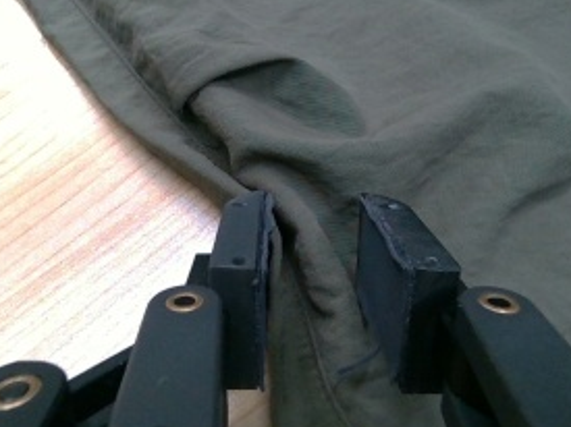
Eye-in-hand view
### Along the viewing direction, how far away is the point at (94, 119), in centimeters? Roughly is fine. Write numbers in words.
Thirteen centimetres

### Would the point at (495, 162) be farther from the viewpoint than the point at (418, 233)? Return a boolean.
True

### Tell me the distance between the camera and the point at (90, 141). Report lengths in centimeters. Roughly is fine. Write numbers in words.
Thirteen centimetres

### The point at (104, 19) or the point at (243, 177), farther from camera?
The point at (104, 19)

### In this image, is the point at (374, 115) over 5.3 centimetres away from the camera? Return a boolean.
True

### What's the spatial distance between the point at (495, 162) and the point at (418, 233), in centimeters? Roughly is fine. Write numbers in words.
Five centimetres

